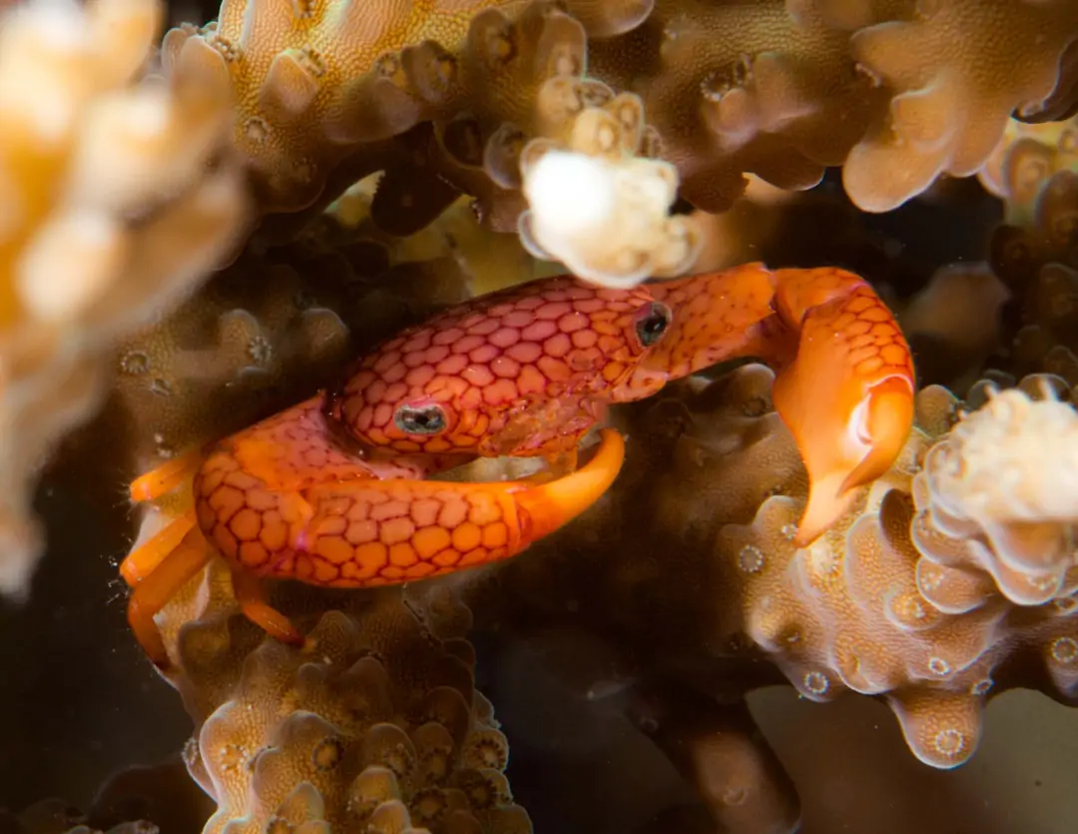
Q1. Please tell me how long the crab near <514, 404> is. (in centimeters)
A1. Approx. 2.5 cm

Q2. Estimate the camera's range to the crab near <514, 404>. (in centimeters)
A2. Approx. 4.5 cm

